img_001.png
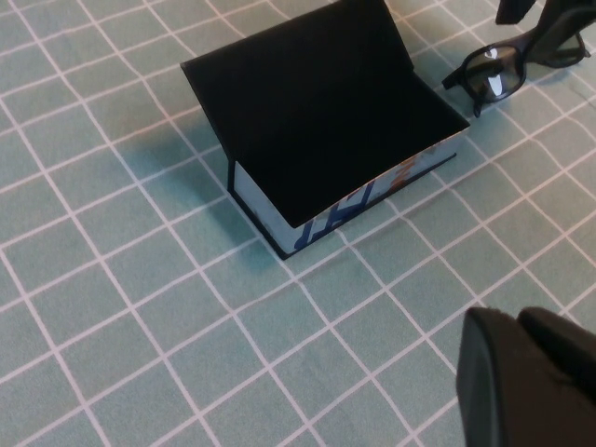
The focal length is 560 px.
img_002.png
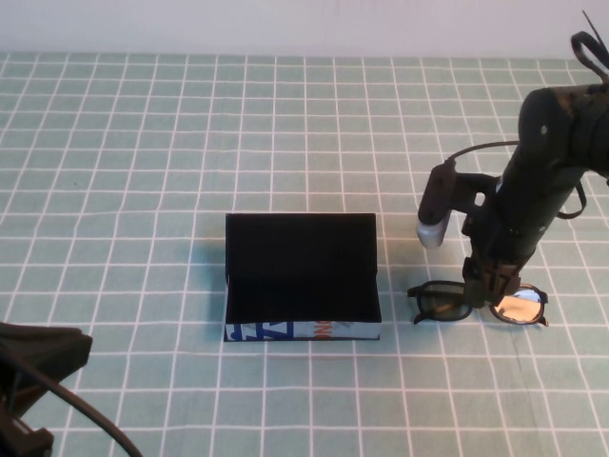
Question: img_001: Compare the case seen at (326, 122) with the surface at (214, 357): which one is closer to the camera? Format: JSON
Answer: {"estimate": "surface at (214, 357)"}

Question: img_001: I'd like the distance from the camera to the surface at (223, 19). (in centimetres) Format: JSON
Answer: {"estimate_cm": 45.4}

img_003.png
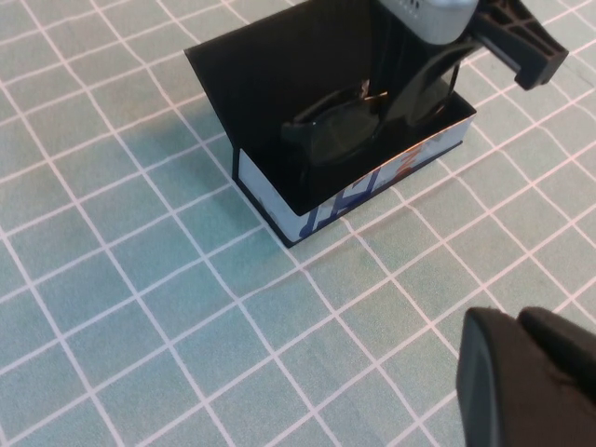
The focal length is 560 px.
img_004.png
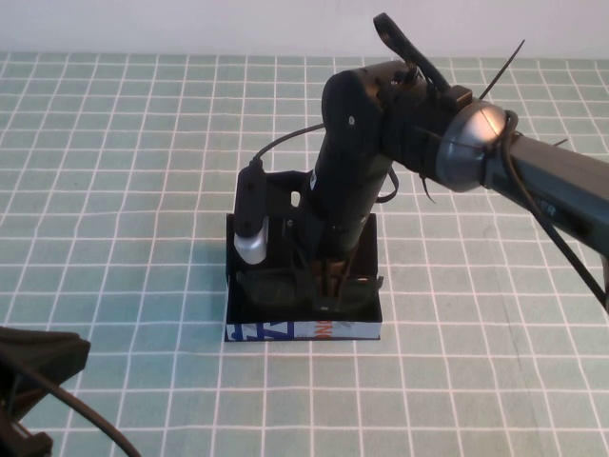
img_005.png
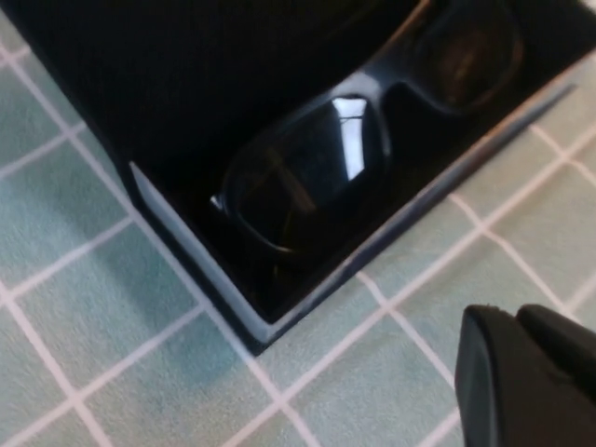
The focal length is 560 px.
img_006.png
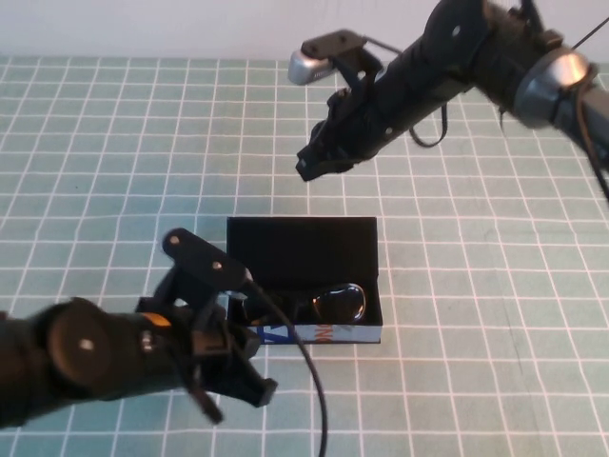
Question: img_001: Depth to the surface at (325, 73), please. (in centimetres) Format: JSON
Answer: {"estimate_cm": 36.9}

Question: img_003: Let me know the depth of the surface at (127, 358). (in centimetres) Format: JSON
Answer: {"estimate_cm": 31.1}

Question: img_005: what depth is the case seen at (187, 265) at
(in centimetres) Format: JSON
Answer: {"estimate_cm": 17.9}

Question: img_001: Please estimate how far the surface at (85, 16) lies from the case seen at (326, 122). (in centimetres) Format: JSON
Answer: {"estimate_cm": 21.8}

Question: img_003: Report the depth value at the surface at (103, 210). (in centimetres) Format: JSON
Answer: {"estimate_cm": 35.3}

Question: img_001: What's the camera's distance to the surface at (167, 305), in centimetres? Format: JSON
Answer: {"estimate_cm": 33.1}

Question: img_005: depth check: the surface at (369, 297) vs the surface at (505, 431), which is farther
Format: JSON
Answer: {"estimate": "surface at (369, 297)"}

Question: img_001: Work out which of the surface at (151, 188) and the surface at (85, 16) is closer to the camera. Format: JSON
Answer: {"estimate": "surface at (151, 188)"}

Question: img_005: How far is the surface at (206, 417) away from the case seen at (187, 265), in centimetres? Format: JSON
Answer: {"estimate_cm": 4.7}

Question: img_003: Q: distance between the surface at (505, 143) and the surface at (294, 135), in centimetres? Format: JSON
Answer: {"estimate_cm": 16.7}

